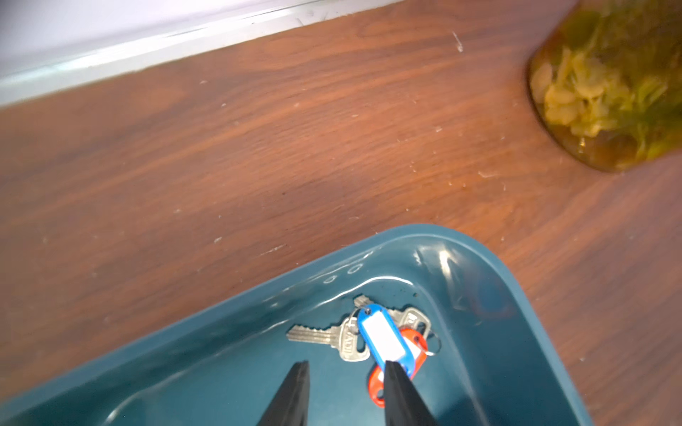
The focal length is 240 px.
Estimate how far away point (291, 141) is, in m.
0.185
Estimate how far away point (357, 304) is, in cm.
15.6
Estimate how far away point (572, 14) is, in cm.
19.8
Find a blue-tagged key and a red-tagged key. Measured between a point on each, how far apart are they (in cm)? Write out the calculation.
Blue-tagged key: at (384, 340), depth: about 14.7 cm
Red-tagged key: at (415, 340), depth: about 15.2 cm
Difference in the image plane: about 2.1 cm
Depth difference = 15.2 - 14.7 = 0.5 cm
Straight-line distance = sqrt(difference in the image plane^2 + depth difference^2) = sqrt(2.1^2 + 0.5^2) = 2.2 cm
